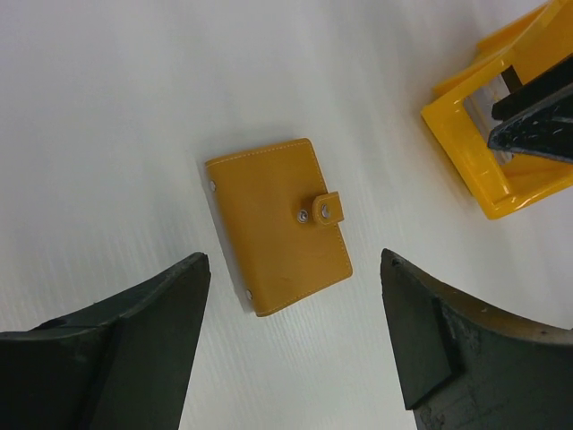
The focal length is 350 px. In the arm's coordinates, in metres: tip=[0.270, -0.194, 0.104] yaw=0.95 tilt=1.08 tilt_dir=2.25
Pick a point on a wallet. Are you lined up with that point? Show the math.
Wallet: pixel (281, 215)
Spot straight below the gripper: (237, 262)
Offset right in the image ≈ 0.027 m
Offset up in the image ≈ 0.031 m
Image right, in the arm's axes = (cos(yaw), sin(yaw)) = (cos(0.95), sin(0.95)) = (0.582, 0.813)
Image up, in the arm's axes = (-sin(yaw), cos(yaw)) = (-0.813, 0.582)
Move = offset right * image right + offset up * image up = 0.027 * (0.582, 0.813) + 0.031 * (-0.813, 0.582) = (-0.009, 0.040) m
Target = tip + move = (0.270, -0.194) + (-0.009, 0.040) = (0.261, -0.154) m
Distance to move = sqrt((-0.009)^2 + 0.040^2) = 0.041 m
Lined up (within 0.02 m)? 0.041 >= 0.02, so no
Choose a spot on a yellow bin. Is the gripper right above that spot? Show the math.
Yellow bin: pixel (512, 44)
Spot straight below the gripper: (237, 262)
Offset right in the image ≈ 0.193 m
Offset up in the image ≈ 0.166 m
Image right, in the arm's axes = (cos(yaw), sin(yaw)) = (cos(0.95), sin(0.95)) = (0.582, 0.813)
Image up, in the arm's axes = (-sin(yaw), cos(yaw)) = (-0.813, 0.582)
Move = offset right * image right + offset up * image up = 0.193 * (0.582, 0.813) + 0.166 * (-0.813, 0.582) = (-0.023, 0.254) m
Target = tip + move = (0.270, -0.194) + (-0.023, 0.254) = (0.247, 0.060) m
Distance to move = sqrt((-0.023)^2 + 0.254^2) = 0.255 m
Lined up (within 0.02 m)? 0.255 >= 0.02, so no
